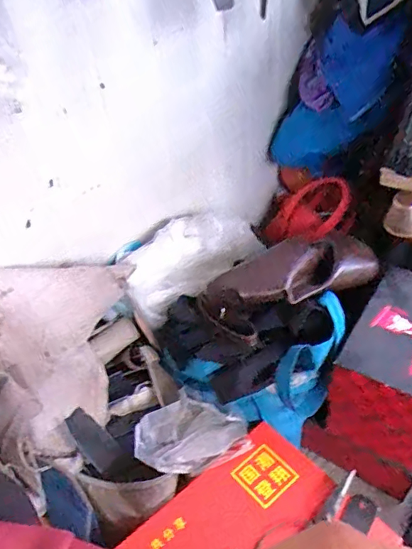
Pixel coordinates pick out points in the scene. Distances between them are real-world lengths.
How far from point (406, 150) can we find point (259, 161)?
11.41 inches

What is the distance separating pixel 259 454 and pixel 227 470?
45 mm

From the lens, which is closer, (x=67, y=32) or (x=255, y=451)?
(x=67, y=32)

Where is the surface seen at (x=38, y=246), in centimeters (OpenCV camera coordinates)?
(-22.1, -3.7, 62.7)

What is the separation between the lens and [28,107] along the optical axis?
1.581 ft

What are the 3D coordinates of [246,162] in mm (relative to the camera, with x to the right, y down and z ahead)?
(70, -190, 834)

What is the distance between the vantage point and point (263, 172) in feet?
2.814

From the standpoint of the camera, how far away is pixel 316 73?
0.727 metres

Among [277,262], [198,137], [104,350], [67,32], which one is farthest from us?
[198,137]

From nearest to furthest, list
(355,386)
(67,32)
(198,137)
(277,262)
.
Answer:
(67,32), (355,386), (277,262), (198,137)

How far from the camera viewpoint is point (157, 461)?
1.806ft

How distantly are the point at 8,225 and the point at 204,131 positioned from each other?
0.341 metres

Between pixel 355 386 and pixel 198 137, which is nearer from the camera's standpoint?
pixel 355 386

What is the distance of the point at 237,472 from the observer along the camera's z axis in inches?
22.23

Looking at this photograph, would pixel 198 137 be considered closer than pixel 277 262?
No

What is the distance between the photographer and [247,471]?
56.8cm

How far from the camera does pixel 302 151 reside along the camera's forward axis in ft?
2.748

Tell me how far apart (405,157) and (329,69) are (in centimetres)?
19.5

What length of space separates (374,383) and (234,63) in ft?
1.532

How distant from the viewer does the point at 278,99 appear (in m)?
0.796

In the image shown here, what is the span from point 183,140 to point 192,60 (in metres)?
0.123

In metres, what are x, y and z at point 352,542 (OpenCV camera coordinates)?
(0.065, 0.119, 0.203)

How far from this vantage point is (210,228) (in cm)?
71.5
